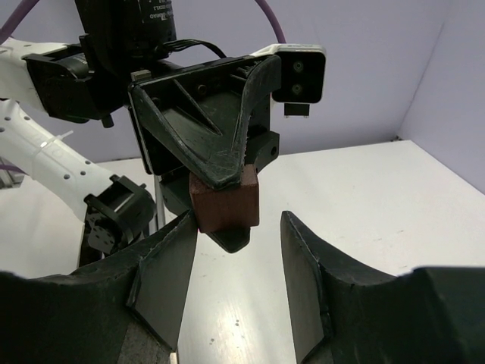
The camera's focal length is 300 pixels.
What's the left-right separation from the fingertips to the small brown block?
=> Left by 0.7 cm
